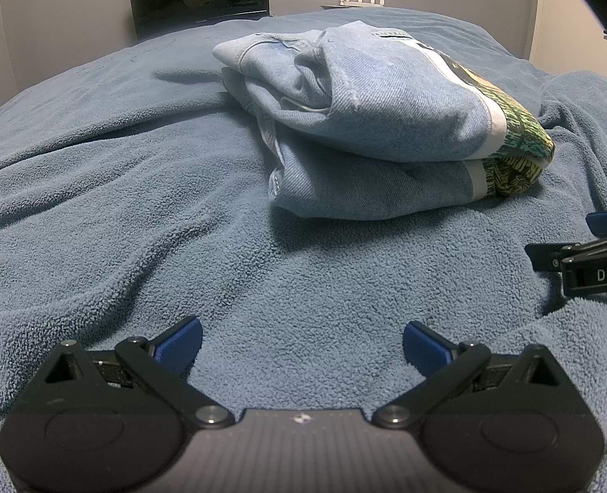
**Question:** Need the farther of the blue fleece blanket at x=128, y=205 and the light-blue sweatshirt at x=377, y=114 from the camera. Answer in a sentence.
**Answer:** Seen from the camera, of the blue fleece blanket at x=128, y=205 and the light-blue sweatshirt at x=377, y=114 the further one is the blue fleece blanket.

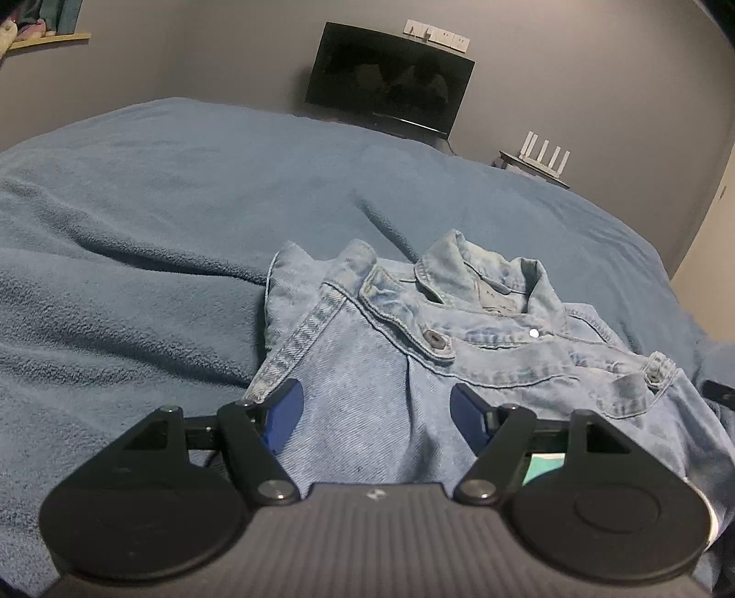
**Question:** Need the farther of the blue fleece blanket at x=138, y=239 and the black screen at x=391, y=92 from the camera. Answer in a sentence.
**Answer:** Seen from the camera, of the blue fleece blanket at x=138, y=239 and the black screen at x=391, y=92 the further one is the black screen.

